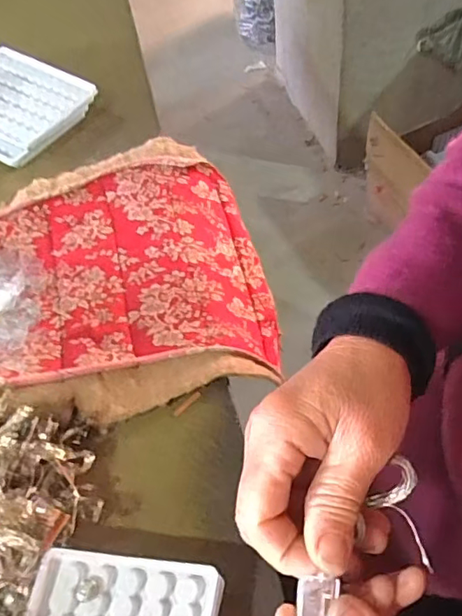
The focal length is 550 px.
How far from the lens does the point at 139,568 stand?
0.30m

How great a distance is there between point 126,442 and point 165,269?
5.26 inches

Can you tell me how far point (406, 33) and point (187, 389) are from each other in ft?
3.63

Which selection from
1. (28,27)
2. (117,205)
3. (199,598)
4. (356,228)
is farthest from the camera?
(356,228)

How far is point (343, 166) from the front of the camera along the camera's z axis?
1.40 meters

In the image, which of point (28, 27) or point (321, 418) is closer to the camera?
point (321, 418)

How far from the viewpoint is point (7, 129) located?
1.737ft

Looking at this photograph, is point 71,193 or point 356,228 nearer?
point 71,193

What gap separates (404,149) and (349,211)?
34.4 cm

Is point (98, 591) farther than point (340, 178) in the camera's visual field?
No

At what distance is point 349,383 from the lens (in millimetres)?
257

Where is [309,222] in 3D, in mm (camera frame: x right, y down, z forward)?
(205, -215, 1382)

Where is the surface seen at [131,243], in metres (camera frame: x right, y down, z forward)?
(-0.076, -0.051, 0.452)

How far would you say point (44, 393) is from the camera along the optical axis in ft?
1.22

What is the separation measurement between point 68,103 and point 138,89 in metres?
0.09

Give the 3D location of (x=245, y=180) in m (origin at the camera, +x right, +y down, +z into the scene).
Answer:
(0.046, -0.339, 1.477)

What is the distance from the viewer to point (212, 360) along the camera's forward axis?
0.38 metres

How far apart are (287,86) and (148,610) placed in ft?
5.22

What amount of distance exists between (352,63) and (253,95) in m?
0.48

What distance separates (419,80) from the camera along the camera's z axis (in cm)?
117.8

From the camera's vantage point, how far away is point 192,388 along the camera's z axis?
37.7 centimetres

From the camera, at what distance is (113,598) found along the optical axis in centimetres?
29.6

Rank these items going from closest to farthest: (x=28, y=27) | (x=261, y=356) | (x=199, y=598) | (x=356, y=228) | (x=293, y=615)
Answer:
(x=293, y=615), (x=199, y=598), (x=261, y=356), (x=28, y=27), (x=356, y=228)
